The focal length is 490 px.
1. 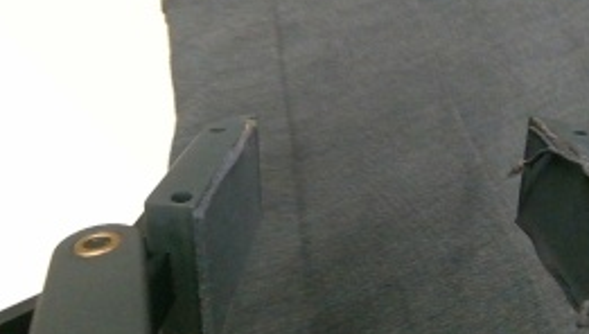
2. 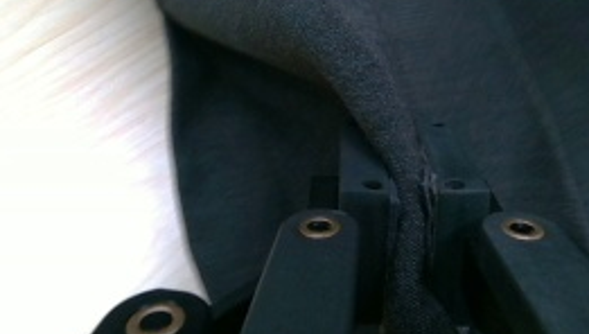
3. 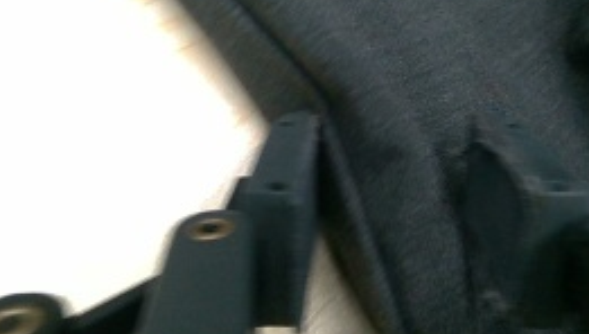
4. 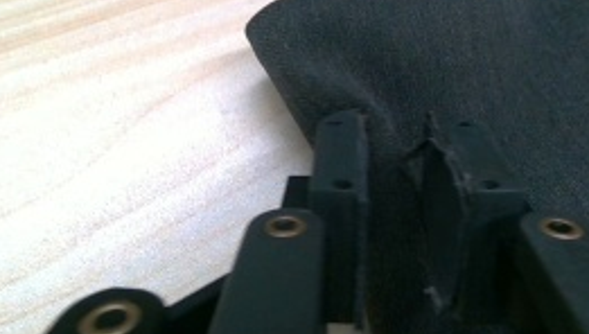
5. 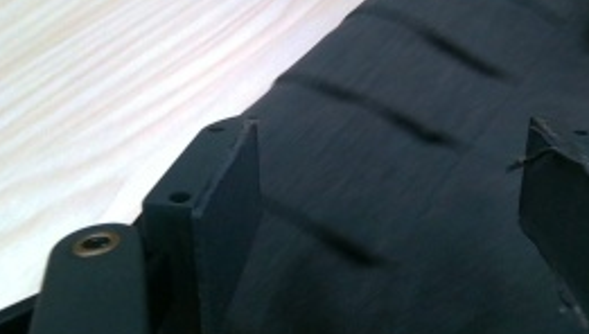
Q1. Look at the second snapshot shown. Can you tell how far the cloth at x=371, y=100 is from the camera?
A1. 100 mm

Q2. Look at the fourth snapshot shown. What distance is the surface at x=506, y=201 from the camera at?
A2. 74 mm

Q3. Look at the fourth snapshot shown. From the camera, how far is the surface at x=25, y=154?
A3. 128 mm

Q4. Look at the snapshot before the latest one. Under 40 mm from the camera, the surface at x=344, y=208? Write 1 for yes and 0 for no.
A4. 0

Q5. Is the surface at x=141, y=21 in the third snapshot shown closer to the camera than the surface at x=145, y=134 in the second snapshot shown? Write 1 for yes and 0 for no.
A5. 1

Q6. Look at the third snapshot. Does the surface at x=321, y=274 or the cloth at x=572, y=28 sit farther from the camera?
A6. the cloth at x=572, y=28

